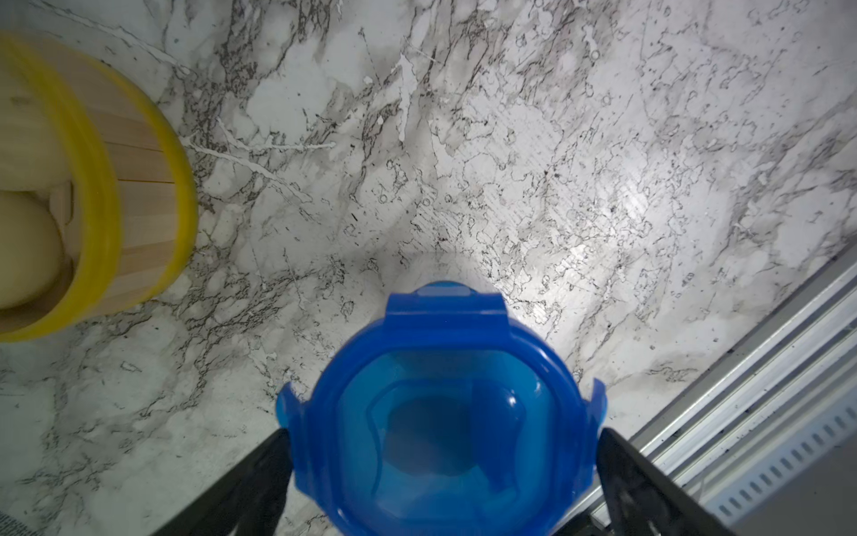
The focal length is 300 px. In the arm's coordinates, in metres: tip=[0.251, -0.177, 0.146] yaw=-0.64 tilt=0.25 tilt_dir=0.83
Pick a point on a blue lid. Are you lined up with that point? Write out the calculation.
Blue lid: at (492, 456)
Going straight down, the gripper lands at: (433, 302)
Offset right in the picture: about 0.017 m
Offset up in the picture: about -0.004 m
Picture right, in the arm's axes = (cos(yaw), sin(yaw)) = (cos(-0.64), sin(-0.64)) = (0.802, -0.597)
Picture up, in the arm's axes = (-sin(yaw), cos(yaw)) = (0.597, 0.802)
Move = offset right * picture right + offset up * picture up = 0.017 * (0.802, -0.597) + (-0.004) * (0.597, 0.802) = (0.011, -0.013) m
Goal = tip + move = (0.251, -0.177) + (0.011, -0.013) = (0.262, -0.190) m
Distance to move = sqrt(0.011^2 + (-0.013)^2) = 0.017 m
Lined up (within 0.02 m)? 0.017 < 0.02, so yes
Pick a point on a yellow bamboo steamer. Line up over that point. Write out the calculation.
Yellow bamboo steamer: at (123, 211)
Going straight down, the gripper lands at: (433, 302)
Offset right in the picture: about -0.168 m
Offset up in the picture: about 0.067 m
Picture right, in the arm's axes = (cos(yaw), sin(yaw)) = (cos(-0.64), sin(-0.64)) = (0.802, -0.597)
Picture up, in the arm's axes = (-sin(yaw), cos(yaw)) = (0.597, 0.802)
Move = offset right * picture right + offset up * picture up = -0.168 * (0.802, -0.597) + 0.067 * (0.597, 0.802) = (-0.095, 0.154) m
Goal = tip + move = (0.251, -0.177) + (-0.095, 0.154) = (0.156, -0.023) m
Distance to move = sqrt((-0.095)^2 + 0.154^2) = 0.181 m
Lined up before the move (within 0.02 m)? 0.181 >= 0.02, so no
